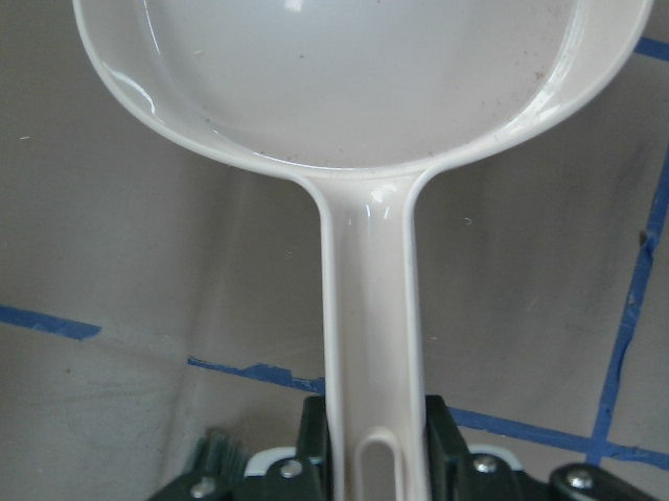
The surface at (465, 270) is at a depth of 27.5 cm.
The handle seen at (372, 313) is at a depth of 15.0 cm.
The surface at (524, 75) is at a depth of 20.2 cm.
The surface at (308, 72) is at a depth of 21.1 cm.
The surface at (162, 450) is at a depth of 27.6 cm.
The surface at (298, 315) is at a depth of 27.3 cm.
